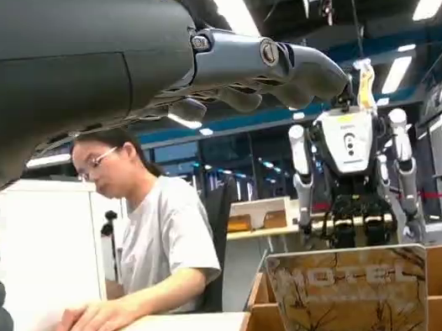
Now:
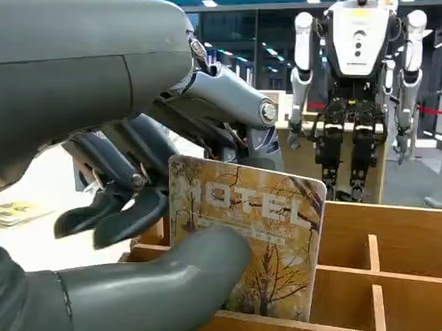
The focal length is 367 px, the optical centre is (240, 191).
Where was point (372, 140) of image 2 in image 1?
[384, 230]
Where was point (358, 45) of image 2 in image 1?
[350, 146]
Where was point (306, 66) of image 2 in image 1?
[305, 171]
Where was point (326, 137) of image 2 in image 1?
[338, 233]
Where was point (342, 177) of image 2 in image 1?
hidden
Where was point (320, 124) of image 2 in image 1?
[329, 222]
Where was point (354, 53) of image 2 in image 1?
[347, 153]
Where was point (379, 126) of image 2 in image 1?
[387, 215]
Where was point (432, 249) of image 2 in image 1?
out of view
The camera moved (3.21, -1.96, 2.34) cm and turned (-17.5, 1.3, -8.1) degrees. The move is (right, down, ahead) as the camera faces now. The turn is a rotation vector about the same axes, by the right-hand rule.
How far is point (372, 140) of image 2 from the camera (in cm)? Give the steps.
Same point in image 1: (384, 230)
Lens distortion: small
Without the rotation = (384, 230) rotated by (17.5, -1.3, 8.1) degrees = (376, 137)
Parallax in x = 376 - 372 = 4 px, too small to triangulate
Depth ≈ 187.3 cm
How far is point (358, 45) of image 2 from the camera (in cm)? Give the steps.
Same point in image 1: (350, 146)
Lens distortion: small
Without the rotation = (350, 146) rotated by (17.5, -1.3, 8.1) degrees = (364, 42)
Parallax in x = 364 - 358 = 6 px, too small to triangulate
Depth ≈ 165.9 cm
